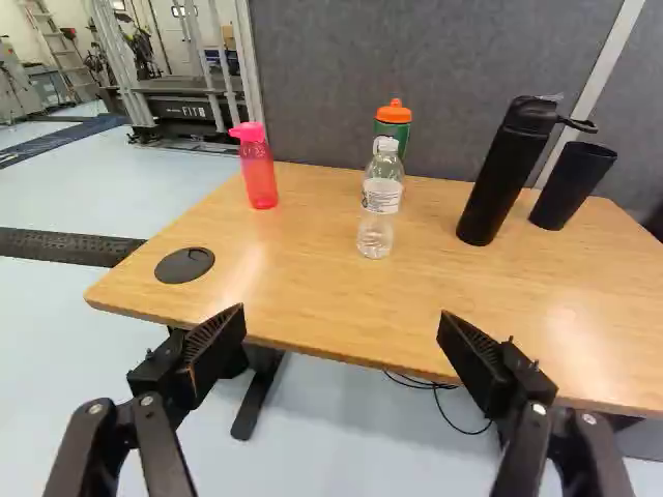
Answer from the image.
Q1. Any black cup in view? Write 1 for yes and 0 for no.
A1. 1

Q2. Locate a black flask with one point. Don't guess: give "unknown" if it isn't shown.
A2. (506, 171)

Q3. Compute the norm of the vector from the spot at (204, 157) to the spot at (445, 46). Reply in plain English.
A3. The distance is about 289 centimeters.

Q4. At which pixel can you see a pink bottle, and how far away, in cm? Don't guess: give "unknown" if it isn't shown.
A4. (259, 166), 52 centimeters

Q5. What is the Euclidean distance between the spot at (108, 171) and the spot at (185, 404)? Reply in plain English.
A5. My estimate is 341 centimeters.

